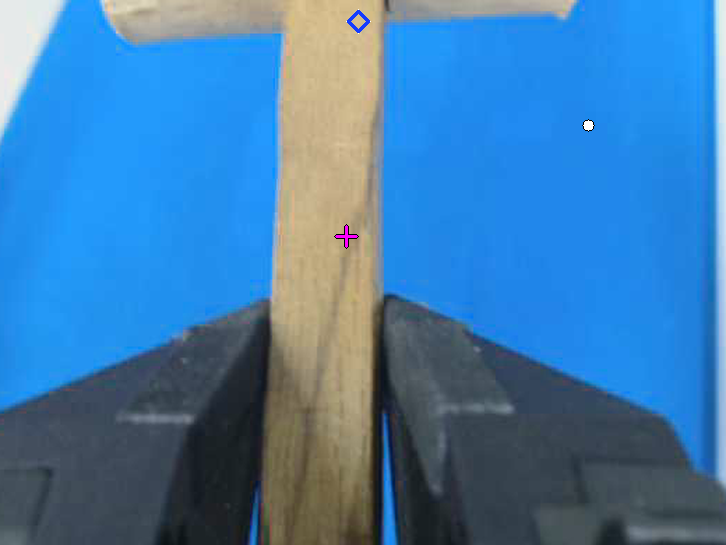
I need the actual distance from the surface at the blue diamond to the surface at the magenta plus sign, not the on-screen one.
Roughly 3.7 cm
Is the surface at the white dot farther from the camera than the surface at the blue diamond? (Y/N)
Y
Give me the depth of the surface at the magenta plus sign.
Roughly 13.4 cm
